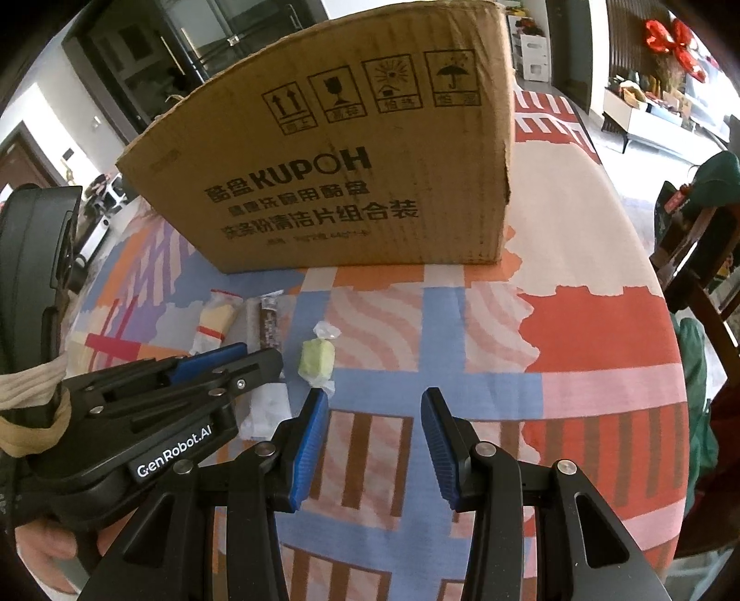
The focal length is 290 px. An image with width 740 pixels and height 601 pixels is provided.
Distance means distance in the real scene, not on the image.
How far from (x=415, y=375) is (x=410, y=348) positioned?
0.016 m

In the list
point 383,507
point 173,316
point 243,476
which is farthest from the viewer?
point 173,316

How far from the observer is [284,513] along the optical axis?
12.7 centimetres

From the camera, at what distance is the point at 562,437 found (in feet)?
0.361

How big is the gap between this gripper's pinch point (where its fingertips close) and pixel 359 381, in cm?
2.7

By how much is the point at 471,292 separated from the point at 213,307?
19.6 cm

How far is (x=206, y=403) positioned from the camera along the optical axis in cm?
8.7

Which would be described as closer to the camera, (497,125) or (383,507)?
(497,125)

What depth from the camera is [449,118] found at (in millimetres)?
84

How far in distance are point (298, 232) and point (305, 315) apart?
0.181 feet

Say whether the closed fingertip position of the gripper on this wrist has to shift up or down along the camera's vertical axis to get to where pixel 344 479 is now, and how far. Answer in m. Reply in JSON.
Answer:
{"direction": "down", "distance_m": 0.047}

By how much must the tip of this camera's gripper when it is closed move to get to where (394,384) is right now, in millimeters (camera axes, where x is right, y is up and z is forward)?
(10, 1, 20)

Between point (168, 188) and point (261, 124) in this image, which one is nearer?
point (261, 124)

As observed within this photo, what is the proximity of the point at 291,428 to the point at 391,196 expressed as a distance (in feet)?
0.363

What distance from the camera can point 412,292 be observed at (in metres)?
0.173

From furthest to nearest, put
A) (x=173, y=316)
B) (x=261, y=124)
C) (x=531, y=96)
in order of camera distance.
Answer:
(x=531, y=96), (x=173, y=316), (x=261, y=124)

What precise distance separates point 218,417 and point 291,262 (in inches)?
5.33

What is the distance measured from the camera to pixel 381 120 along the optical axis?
9.0 centimetres

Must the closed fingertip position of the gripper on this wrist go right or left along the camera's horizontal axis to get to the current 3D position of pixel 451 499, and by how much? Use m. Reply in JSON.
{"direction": "right", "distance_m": 0.021}

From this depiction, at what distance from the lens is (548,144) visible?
21.3 centimetres

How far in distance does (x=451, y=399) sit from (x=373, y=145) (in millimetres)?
123

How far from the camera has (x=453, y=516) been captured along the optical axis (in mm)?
108

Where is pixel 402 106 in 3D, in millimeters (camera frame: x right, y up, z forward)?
(10, 77, 83)

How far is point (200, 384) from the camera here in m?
0.099

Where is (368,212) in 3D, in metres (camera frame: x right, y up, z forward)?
(-0.003, 0.055, 0.142)

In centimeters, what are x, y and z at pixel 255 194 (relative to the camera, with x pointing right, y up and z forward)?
(-6.5, 6.8, 13.7)

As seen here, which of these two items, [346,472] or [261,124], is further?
[346,472]
